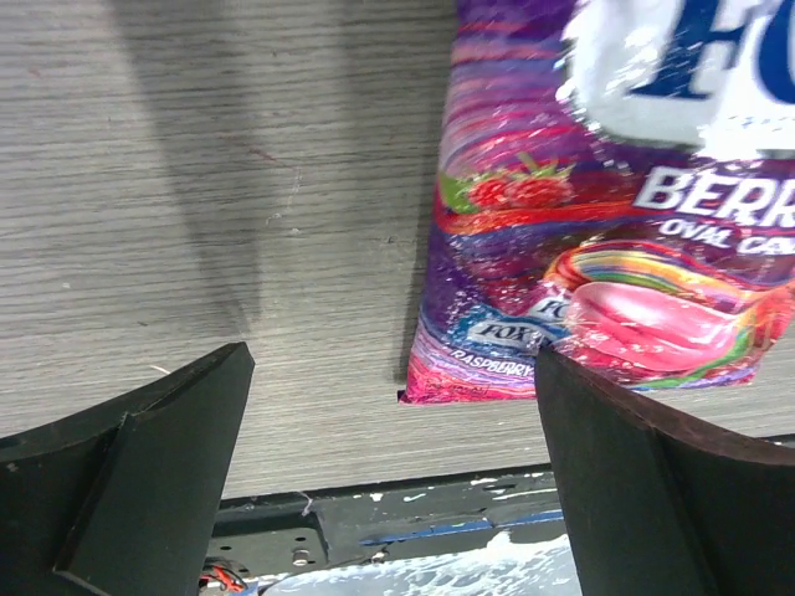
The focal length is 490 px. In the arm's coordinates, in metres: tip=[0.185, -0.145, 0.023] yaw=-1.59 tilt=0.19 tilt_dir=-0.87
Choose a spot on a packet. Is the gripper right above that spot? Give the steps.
Packet: pixel (614, 201)
Where the gripper would land: (384, 320)
Error right in the picture ≈ 0.047 m
Error up in the picture ≈ 0.059 m
Picture right, in the arm's axes = (cos(yaw), sin(yaw)) = (cos(-1.59), sin(-1.59)) = (-0.019, -1.000)
Picture up, in the arm's axes = (-sin(yaw), cos(yaw)) = (1.000, -0.019)
Move = error right × picture right + error up × picture up = 0.047 × (-0.019, -1.000) + 0.059 × (1.000, -0.019) = (0.058, -0.048) m
New position = tip + move = (0.185, -0.145) + (0.058, -0.048) = (0.243, -0.193) m
Length of the move = √(0.058² + (-0.048)²) = 0.075 m
Lined up (within 0.02 m)? 0.075 ≥ 0.02, so no
